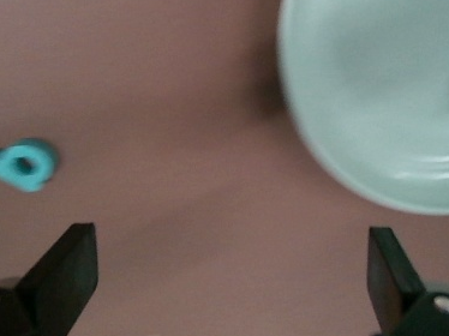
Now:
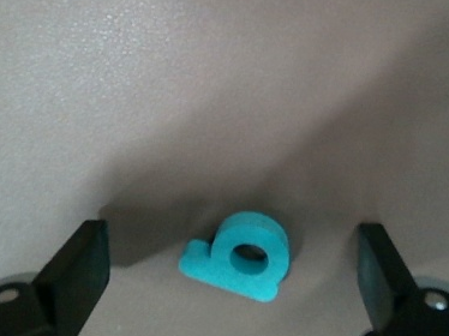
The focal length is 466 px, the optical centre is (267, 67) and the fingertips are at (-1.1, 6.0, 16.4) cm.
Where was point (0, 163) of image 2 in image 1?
out of view
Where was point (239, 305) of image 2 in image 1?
[10, 192]
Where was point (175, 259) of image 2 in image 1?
out of view
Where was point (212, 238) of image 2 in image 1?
[1, 149]
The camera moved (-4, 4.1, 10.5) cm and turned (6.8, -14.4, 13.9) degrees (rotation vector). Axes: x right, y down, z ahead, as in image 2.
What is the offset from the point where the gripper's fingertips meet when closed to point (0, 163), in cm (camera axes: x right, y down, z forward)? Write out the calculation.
In image 1: out of view, so can't triangulate
Depth ≈ 14.8 cm
Right of the camera = (x − centre x) × depth ÷ focal length = (0 − 267) × 14.8 ÷ 466 = -8.5 cm
Down from the camera = (y − centre y) × depth ÷ focal length = (163 − 67) × 14.8 ÷ 466 = 3.0 cm
Offset = (right, down, depth) − fingertips = (-8.5, 3.0, 14.8) − (-1.1, 6.0, 16.4) = (-7.4, -3.0, -1.6) cm
Between the fingers? no
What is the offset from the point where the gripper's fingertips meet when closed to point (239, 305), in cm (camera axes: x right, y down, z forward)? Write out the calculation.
In image 1: (10, 192)
Lens distortion: too large to triangulate
Depth ≈ 15.2 cm
Right of the camera = (x − centre x) × depth ÷ focal length = (239 − 267) × 15.2 ÷ 466 = -0.9 cm
Down from the camera = (y − centre y) × depth ÷ focal length = (305 − 67) × 15.2 ÷ 466 = 7.8 cm
Offset = (right, down, depth) − fingertips = (-0.9, 7.8, 15.2) − (-1.1, 6.0, 16.4) = (0.2, 1.8, -1.2) cm
Between the fingers? maybe
